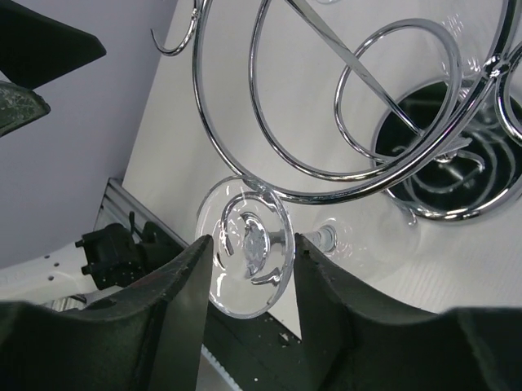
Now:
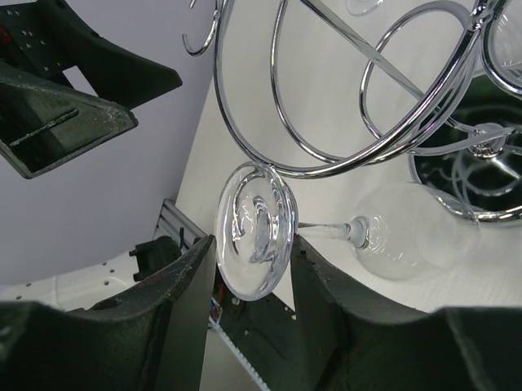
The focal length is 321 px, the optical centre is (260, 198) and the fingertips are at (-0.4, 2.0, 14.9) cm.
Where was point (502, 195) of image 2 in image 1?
[445, 193]
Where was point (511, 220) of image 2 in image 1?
[455, 220]
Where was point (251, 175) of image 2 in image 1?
[246, 195]
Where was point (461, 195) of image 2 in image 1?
[408, 189]
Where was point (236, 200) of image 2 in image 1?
[226, 215]
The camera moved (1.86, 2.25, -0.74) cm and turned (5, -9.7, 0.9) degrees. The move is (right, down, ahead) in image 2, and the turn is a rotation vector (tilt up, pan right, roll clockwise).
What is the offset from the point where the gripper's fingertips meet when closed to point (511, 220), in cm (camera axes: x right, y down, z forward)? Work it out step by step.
In image 1: (455, 220)
Lens distortion: small
Corrected for the turn = (455, 220) rotated by (-5, 9.7, -0.9) degrees = (542, 249)
Shift in x = 542 - 511 = 31 px
Pixels from centre = 542 - 260 = 282 px
Depth = (focal length × move right - pixels from centre × move ahead) / shift = (321 × 1.86 - 282 × (-0.74)) / 31 = (597.06 - (-208.68)) / 31 = 805.74 / 31 = 26.0 cm
Right of the camera ≈ 20.7 cm
Down from the camera ≈ 1.8 cm
From the fingertips = (right, down, depth) - fingertips = (20.7, 1.8, 26.0) - (-0.4, 2.0, 14.9) = (21.1, -0.2, 11.1) cm
Between the fingers? no
